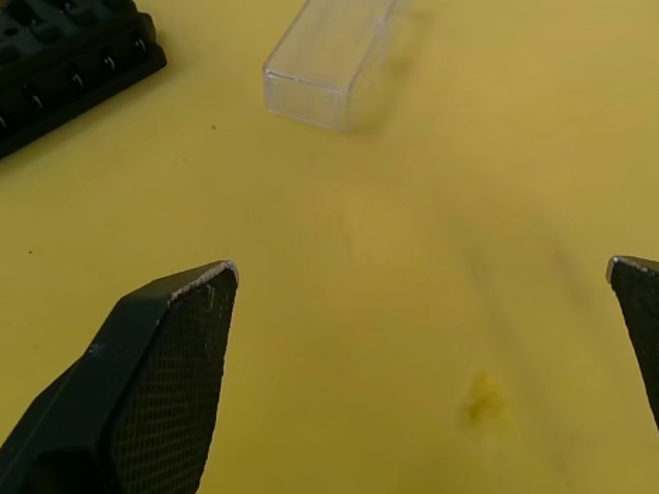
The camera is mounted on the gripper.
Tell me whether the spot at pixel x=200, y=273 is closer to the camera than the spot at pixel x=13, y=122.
yep
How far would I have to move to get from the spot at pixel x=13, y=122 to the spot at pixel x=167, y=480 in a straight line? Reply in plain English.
Around 18.4 cm, point to point.
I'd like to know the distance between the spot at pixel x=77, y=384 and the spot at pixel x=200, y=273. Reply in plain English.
They're about 3.3 cm apart.
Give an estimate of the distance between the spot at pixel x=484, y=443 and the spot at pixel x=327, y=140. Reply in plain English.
The distance is about 12.3 cm.
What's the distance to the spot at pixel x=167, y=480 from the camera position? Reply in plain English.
That's 7.2 cm.
